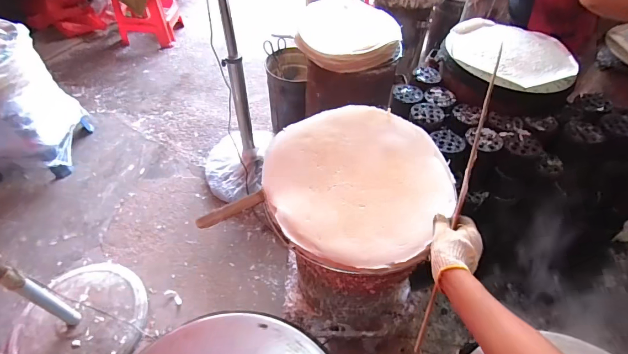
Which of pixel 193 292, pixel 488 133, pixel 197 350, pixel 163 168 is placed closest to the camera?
pixel 197 350

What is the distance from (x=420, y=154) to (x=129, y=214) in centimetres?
141.3

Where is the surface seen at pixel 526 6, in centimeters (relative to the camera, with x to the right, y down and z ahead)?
(87.4, -69.9, 137.9)

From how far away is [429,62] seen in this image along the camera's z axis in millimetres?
1226

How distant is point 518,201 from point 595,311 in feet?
2.320

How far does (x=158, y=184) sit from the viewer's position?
1.724 metres

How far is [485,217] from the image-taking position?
3.524 feet

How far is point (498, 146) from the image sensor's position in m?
0.965

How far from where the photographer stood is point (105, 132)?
1942 millimetres

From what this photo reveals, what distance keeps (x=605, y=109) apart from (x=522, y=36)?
370mm

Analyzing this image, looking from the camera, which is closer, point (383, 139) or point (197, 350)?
point (197, 350)

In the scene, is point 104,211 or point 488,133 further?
point 104,211

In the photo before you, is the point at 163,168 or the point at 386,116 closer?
the point at 386,116

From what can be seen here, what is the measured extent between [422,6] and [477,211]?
1.472 m

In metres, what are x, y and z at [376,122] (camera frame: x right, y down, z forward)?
(0.144, -0.126, 0.783)

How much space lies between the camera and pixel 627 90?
108.3 centimetres

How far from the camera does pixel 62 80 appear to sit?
228.8cm

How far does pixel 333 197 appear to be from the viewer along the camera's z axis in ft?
2.196

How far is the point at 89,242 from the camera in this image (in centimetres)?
152.3

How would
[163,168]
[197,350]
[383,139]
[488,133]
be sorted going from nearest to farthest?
[197,350] < [383,139] < [488,133] < [163,168]

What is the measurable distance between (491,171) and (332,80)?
68.3cm

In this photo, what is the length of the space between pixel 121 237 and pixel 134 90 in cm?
111.9

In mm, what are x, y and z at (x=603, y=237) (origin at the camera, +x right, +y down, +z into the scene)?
(996, 207, 1183)
